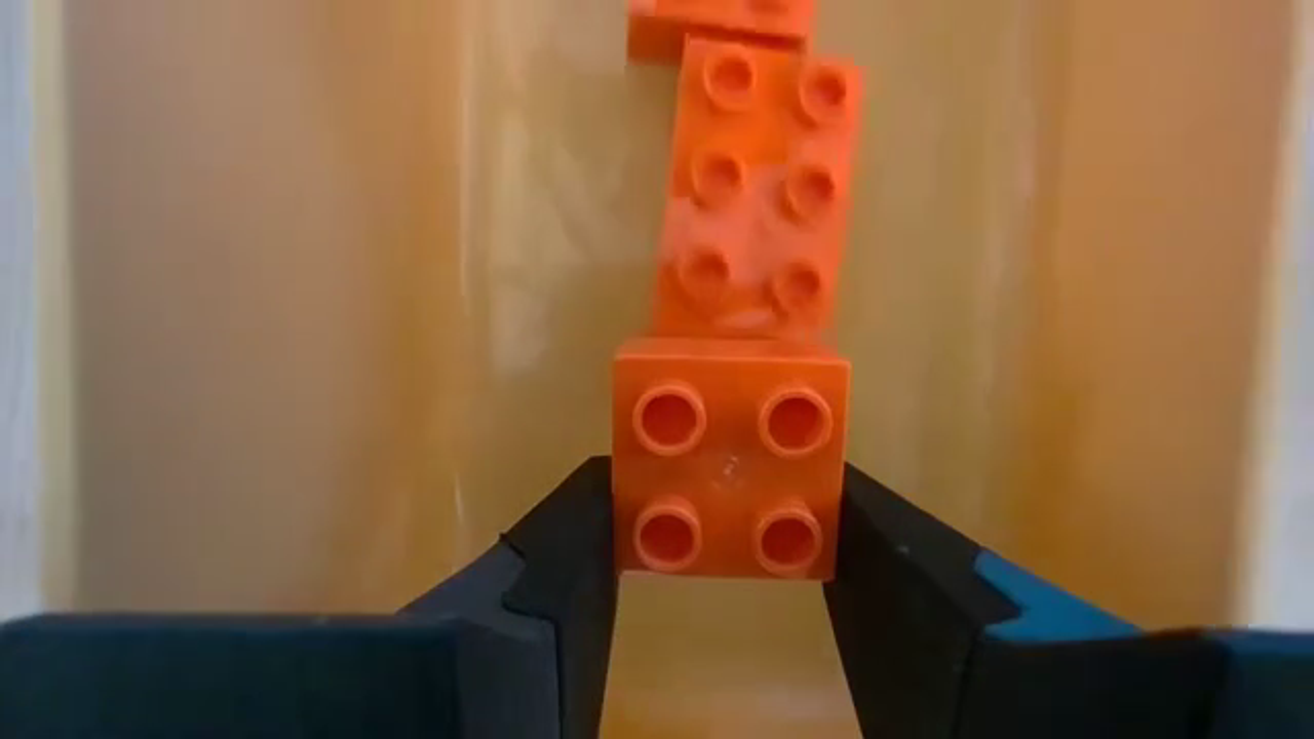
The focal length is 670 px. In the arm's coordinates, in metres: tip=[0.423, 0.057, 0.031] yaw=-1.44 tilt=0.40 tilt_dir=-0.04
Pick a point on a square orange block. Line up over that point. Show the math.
Square orange block: at (733, 460)
Where the gripper would land: (723, 492)
Error right in the image ≈ -0.002 m
Error up in the image ≈ 0.006 m
Image right, in the arm's axes = (cos(yaw), sin(yaw)) = (cos(-1.44), sin(-1.44)) = (0.130, -0.991)
Image up, in the arm's axes = (-sin(yaw), cos(yaw)) = (0.991, 0.130)
Move = error right * image right + error up * image up = -0.002 * (0.130, -0.991) + 0.006 * (0.991, 0.130) = (0.006, 0.003) m
New position = tip + move = (0.423, 0.057) + (0.006, 0.003) = (0.429, 0.060) m
Distance to move = sqrt(0.006^2 + 0.003^2) = 0.007 m
Lined up already (within 0.02 m)? 0.007 < 0.02, so yes
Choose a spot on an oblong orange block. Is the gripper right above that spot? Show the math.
Oblong orange block: at (756, 189)
Where the gripper would land: (723, 492)
Error right in the image ≈ 0.004 m
Error up in the image ≈ 0.047 m
Image right, in the arm's axes = (cos(yaw), sin(yaw)) = (cos(-1.44), sin(-1.44)) = (0.130, -0.991)
Image up, in the arm's axes = (-sin(yaw), cos(yaw)) = (0.991, 0.130)
Move = error right * image right + error up * image up = 0.004 * (0.130, -0.991) + 0.047 * (0.991, 0.130) = (0.047, 0.002) m
New position = tip + move = (0.423, 0.057) + (0.047, 0.002) = (0.470, 0.059) m
Distance to move = sqrt(0.047^2 + 0.002^2) = 0.047 m
Lined up (within 0.02 m)? 0.047 >= 0.02, so no
